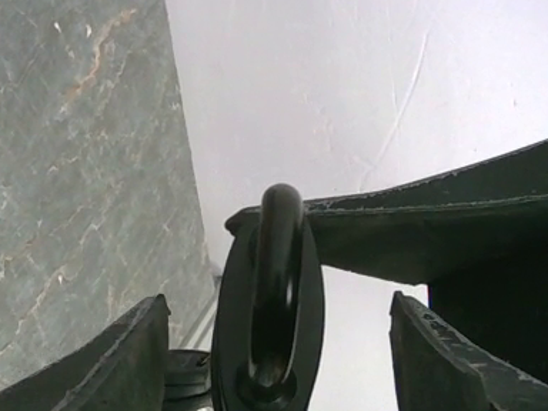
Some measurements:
Say which is nearer to the lens: the spot at pixel (14, 110) or the spot at pixel (129, 239). Tell me briefly.
Answer: The spot at pixel (14, 110), I think.
what depth is the spot at pixel (403, 367) at
(Unit: millimeters) Tell me briefly.
Answer: Around 126 mm.
Could you estimate how far the spot at pixel (453, 97) is from the camera in millimeters? Answer in a sentence.
Answer: It's 695 mm away.
Now determine: the spot at pixel (233, 82) or the spot at pixel (77, 32), which is farther from the camera? Answer in a sentence.
Answer: The more distant is the spot at pixel (233, 82).
